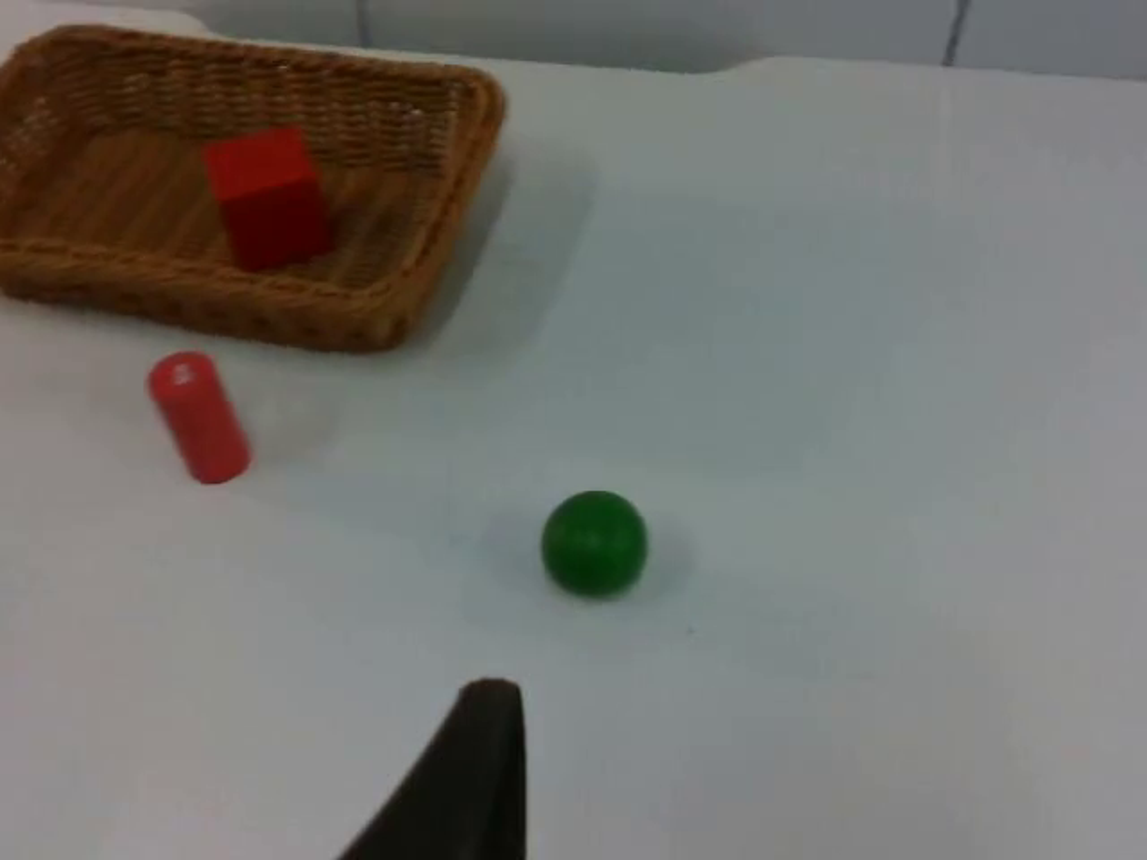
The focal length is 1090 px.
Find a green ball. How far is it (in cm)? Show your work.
Position in the image: (592, 543)
Edges: (595, 491), (595, 597)
Span in the image = 597 - 491 = 106 px
Physical span ≈ 4.3 cm
Depth = focal length · physical span / span in the image = 1090 · 4.3 / 106 = 44.2 cm
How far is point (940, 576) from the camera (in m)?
0.460
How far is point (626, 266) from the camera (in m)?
0.594
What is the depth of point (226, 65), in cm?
63.4
